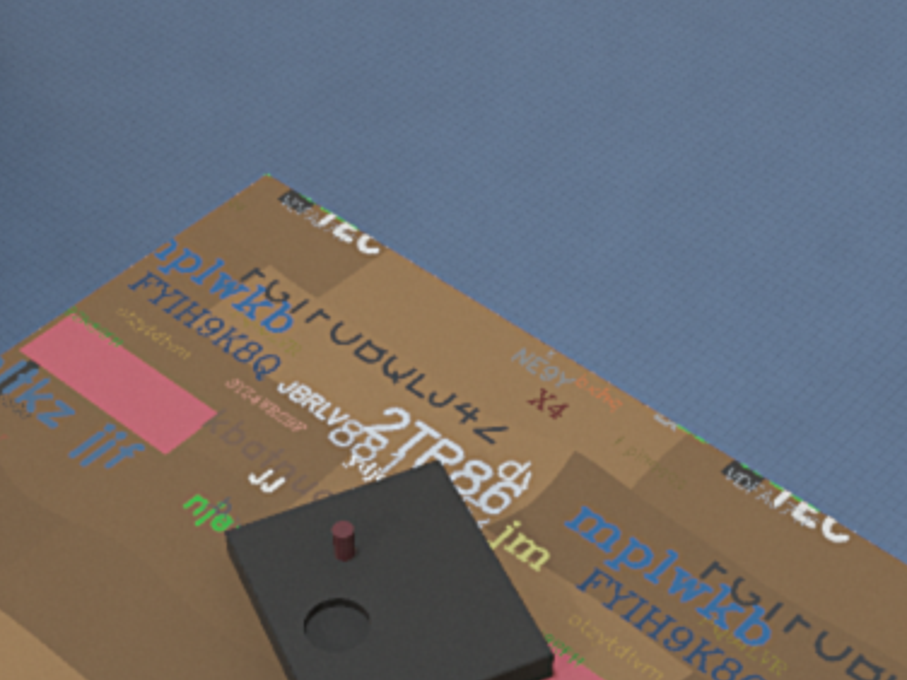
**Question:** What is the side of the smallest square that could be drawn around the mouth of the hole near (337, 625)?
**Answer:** roughly 1.7 centimetres

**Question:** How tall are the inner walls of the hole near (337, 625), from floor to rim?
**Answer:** roughly 0.3 centimetres

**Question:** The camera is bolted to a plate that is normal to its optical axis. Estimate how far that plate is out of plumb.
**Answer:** roughly 45 degrees

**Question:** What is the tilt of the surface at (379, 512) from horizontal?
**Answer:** roughly 0 degrees

